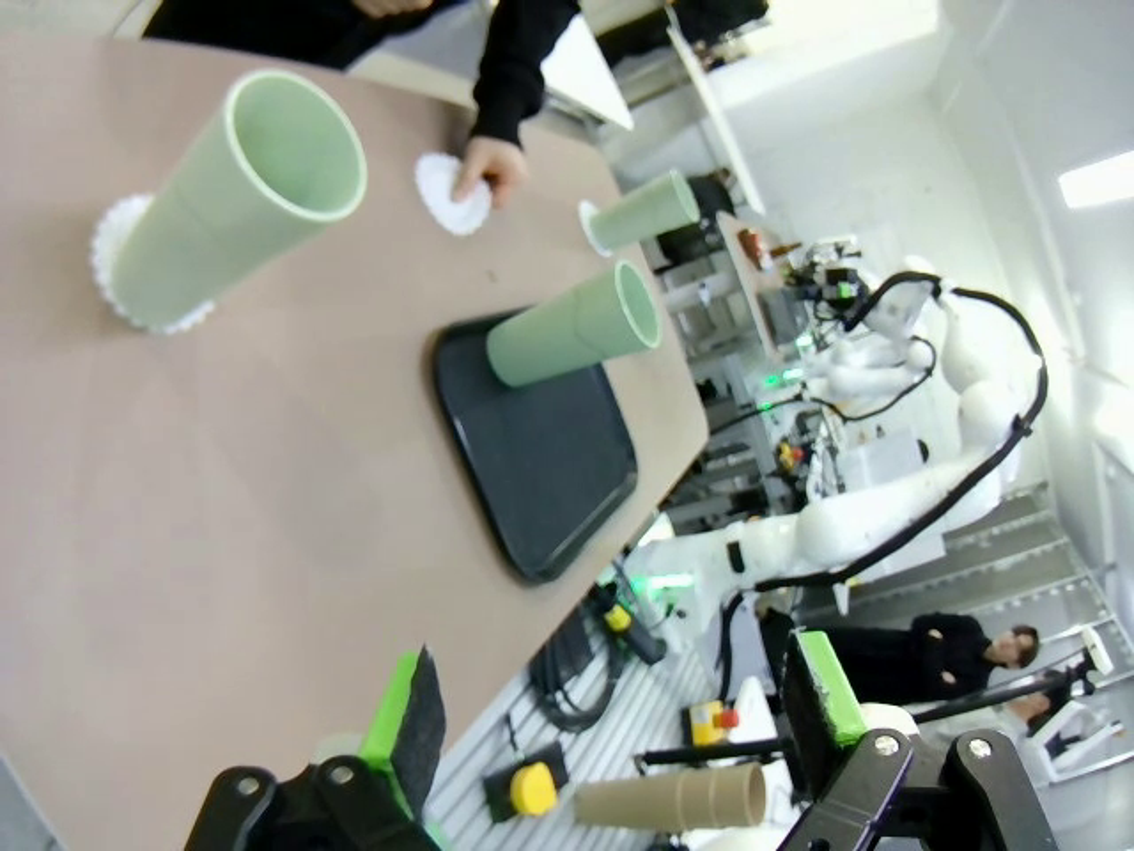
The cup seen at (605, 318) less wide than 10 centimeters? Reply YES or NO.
YES
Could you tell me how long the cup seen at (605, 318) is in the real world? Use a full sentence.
In the real world, the longest dimension of the cup seen at (605, 318) is about 17.3 centimeters.
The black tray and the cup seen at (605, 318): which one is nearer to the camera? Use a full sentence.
Looking at the black tray and the cup seen at (605, 318), what sits nearer the lens is the cup.
